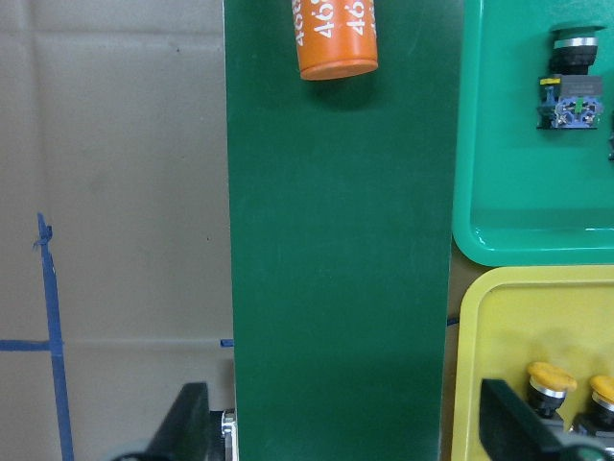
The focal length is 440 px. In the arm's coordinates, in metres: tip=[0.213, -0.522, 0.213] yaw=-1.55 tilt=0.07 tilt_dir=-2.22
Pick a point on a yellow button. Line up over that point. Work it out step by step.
Yellow button: pixel (551, 376)
Spot straight below the gripper: (315, 288)
Gap right in the image ≈ 0.201 m
Gap up in the image ≈ -0.095 m
Image right, in the arm's axes = (cos(yaw), sin(yaw)) = (cos(-1.55), sin(-1.55)) = (0.021, -1.000)
Image up, in the arm's axes = (-sin(yaw), cos(yaw)) = (1.000, 0.021)
Move = gap right × image right + gap up × image up = 0.201 × (0.021, -1.000) + (-0.095) × (1.000, 0.021) = (-0.091, -0.203) m
Goal = tip + move = (0.213, -0.522) + (-0.091, -0.203) = (0.122, -0.725) m
Length of the move = √((-0.091)² + (-0.203)²) = 0.222 m
Already lined up (within 0.02 m)? 0.222 ≥ 0.02, so no
